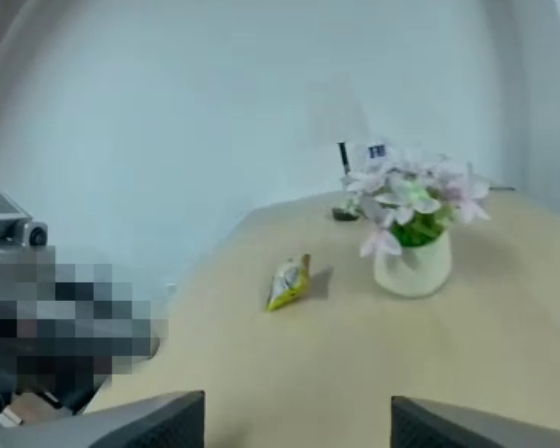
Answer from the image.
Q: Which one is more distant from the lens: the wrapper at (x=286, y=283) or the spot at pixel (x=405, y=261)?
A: The wrapper at (x=286, y=283), I'd say.
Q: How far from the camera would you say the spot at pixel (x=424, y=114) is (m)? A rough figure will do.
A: About 0.81 m from the camera.
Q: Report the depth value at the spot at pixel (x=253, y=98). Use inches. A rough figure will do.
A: Roughly 38 in.
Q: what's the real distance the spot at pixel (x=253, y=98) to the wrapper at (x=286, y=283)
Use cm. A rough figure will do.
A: 88 cm or so.
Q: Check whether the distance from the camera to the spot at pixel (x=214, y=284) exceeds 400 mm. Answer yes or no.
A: yes
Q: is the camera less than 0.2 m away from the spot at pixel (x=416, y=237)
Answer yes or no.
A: no
